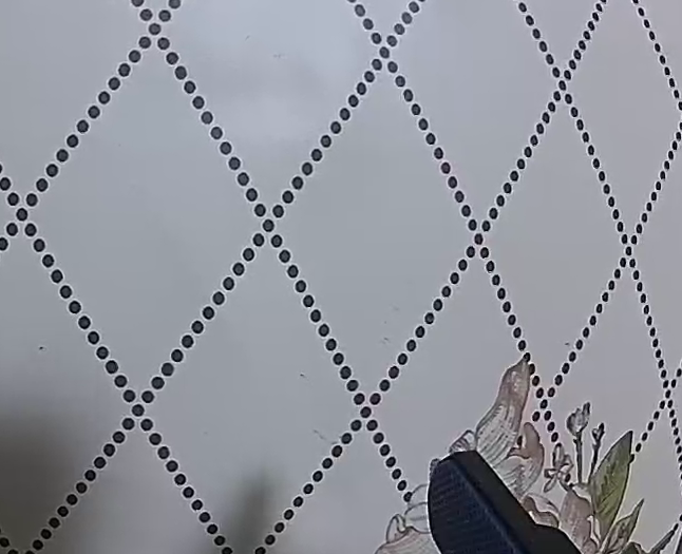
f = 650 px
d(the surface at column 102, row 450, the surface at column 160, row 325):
39 mm
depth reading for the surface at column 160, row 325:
169 mm
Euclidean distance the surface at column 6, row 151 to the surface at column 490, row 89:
144 mm
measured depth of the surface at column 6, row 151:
152 mm
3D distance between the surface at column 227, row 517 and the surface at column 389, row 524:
52 mm
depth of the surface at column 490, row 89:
195 mm
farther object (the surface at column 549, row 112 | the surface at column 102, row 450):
The surface at column 549, row 112
